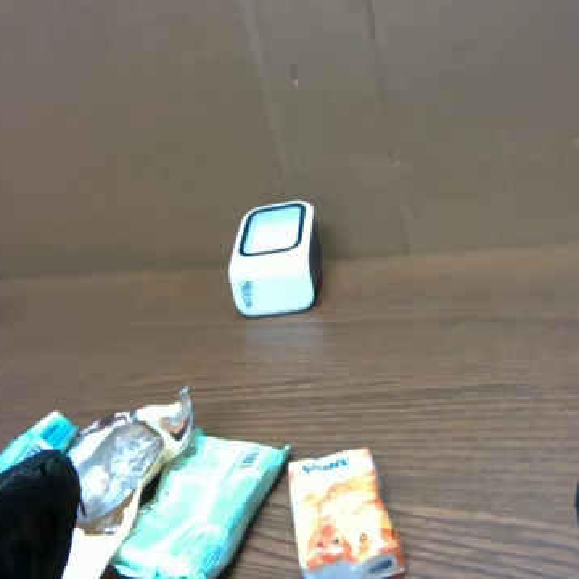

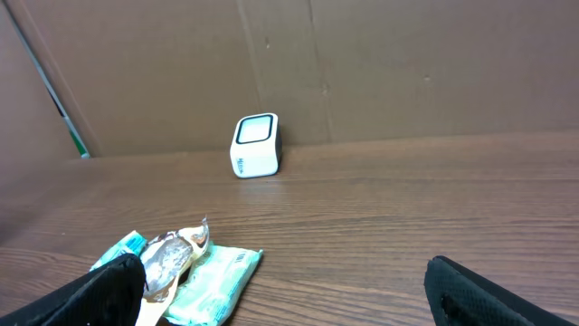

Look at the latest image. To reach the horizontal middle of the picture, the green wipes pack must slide right.
